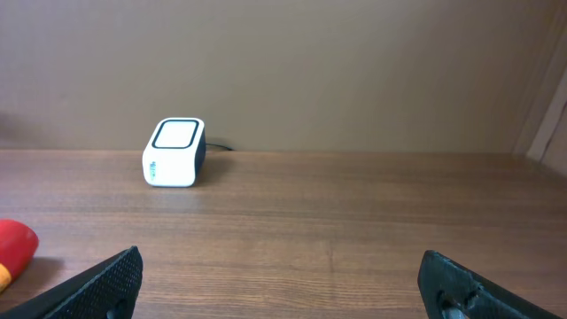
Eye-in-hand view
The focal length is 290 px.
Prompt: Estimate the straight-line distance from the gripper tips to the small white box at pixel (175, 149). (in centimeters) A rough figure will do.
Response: 43

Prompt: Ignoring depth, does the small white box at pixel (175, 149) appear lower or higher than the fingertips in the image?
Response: higher

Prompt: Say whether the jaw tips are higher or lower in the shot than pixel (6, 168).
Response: lower

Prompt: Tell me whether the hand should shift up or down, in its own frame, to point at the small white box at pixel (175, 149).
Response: down

